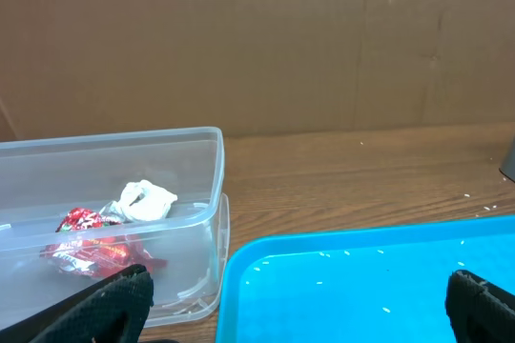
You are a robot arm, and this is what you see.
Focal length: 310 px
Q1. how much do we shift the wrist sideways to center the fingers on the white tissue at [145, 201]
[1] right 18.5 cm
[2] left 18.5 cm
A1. 2

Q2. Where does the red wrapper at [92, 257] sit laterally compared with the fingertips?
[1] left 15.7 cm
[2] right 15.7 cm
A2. 1

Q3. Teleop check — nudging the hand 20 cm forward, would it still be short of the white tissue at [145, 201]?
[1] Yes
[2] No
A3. 1

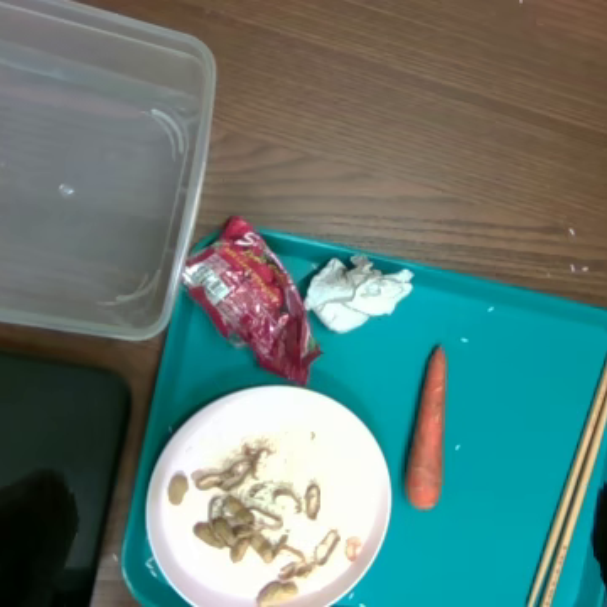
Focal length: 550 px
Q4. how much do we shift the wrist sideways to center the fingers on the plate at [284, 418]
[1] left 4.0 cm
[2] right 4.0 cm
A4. 1

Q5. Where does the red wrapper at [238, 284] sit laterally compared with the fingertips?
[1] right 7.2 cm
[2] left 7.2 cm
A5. 2

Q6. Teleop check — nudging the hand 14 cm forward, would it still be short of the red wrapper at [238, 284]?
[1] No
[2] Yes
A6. 2

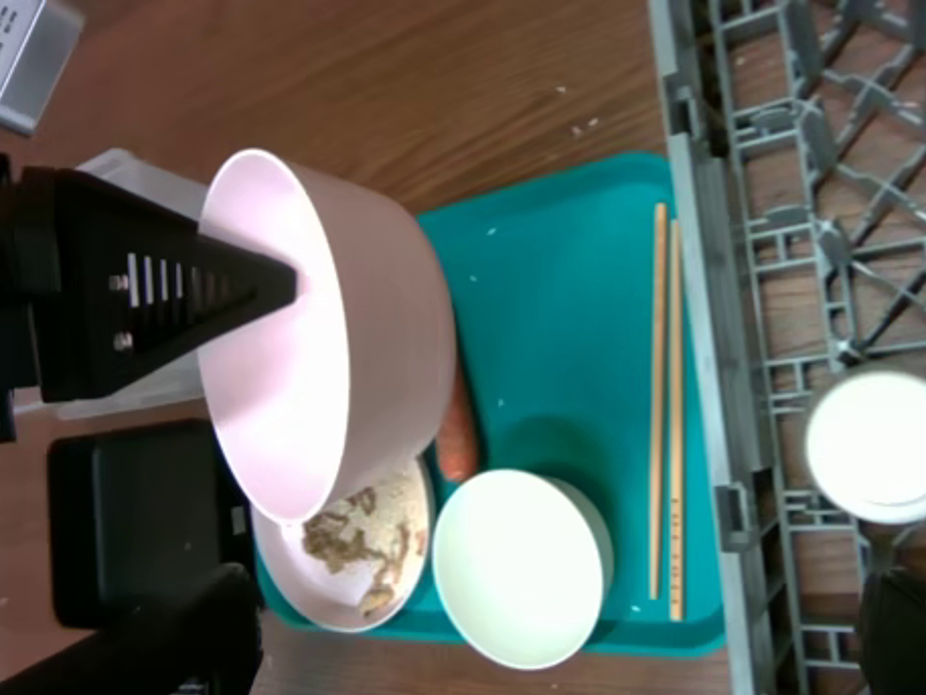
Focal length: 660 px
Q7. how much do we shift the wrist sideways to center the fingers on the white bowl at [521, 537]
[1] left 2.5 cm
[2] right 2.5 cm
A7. 1

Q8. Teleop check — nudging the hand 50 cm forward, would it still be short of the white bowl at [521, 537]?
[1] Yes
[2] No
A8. 2

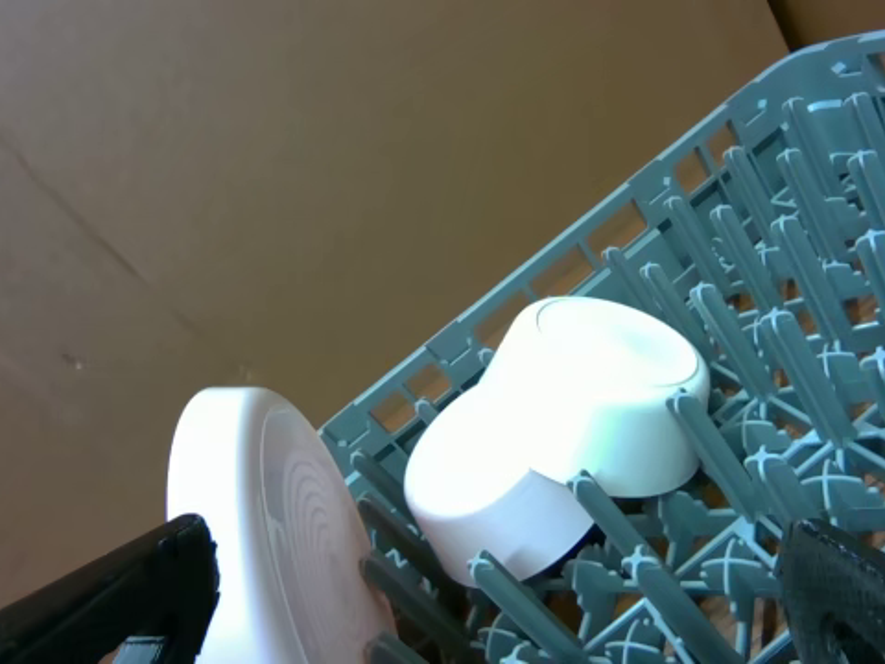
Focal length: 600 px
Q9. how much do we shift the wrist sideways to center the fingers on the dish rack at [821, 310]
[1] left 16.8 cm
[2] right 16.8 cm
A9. 2

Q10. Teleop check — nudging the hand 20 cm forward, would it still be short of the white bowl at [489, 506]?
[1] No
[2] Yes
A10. 1

